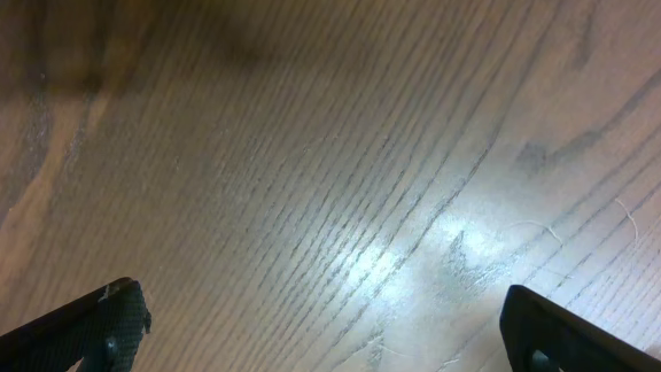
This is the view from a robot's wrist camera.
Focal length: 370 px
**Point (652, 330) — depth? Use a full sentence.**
The z-distance from the camera to point (652, 330) is 24.7 cm.

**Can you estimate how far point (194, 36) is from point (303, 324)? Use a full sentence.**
Point (303, 324) and point (194, 36) are 15.6 cm apart.

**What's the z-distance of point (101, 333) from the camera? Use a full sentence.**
Point (101, 333) is at a depth of 7.9 cm.

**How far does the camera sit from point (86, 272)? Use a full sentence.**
The range from the camera to point (86, 272) is 17.9 cm.

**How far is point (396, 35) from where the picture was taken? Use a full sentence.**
Point (396, 35) is at a depth of 16.6 cm.

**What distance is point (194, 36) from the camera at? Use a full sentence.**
Point (194, 36) appears at a camera distance of 15.4 cm.

